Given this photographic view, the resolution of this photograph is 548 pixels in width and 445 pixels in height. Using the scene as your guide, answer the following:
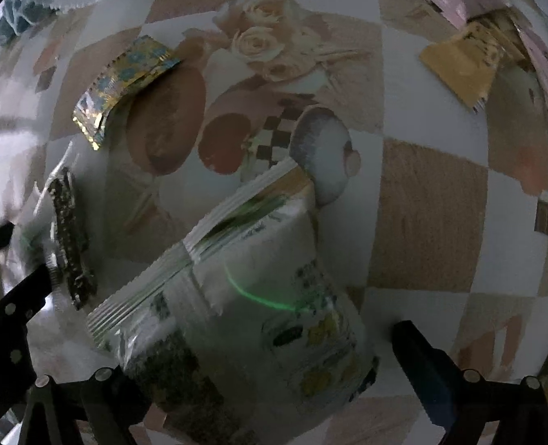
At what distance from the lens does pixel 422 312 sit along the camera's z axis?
0.093 meters

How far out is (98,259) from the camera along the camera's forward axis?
9.8 cm

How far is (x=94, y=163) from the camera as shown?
96 mm

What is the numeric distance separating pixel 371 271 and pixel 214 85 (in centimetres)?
9.9

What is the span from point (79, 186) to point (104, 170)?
0.019 m

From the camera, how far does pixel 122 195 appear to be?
0.096m

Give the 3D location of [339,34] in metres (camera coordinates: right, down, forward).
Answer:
(0.028, -0.085, 0.086)

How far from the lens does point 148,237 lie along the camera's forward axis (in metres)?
0.097

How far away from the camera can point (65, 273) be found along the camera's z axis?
3.38 inches

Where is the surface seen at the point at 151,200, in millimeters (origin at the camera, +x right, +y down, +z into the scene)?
(-51, -10, 96)

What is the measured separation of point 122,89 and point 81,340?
132 millimetres

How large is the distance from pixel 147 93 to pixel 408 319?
154mm

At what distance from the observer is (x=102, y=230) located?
97mm

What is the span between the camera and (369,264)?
94mm

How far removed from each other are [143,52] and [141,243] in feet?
0.284

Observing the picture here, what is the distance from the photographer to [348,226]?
0.305 ft

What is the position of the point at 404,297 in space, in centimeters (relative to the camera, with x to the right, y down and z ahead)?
(5.6, 3.1, 9.4)
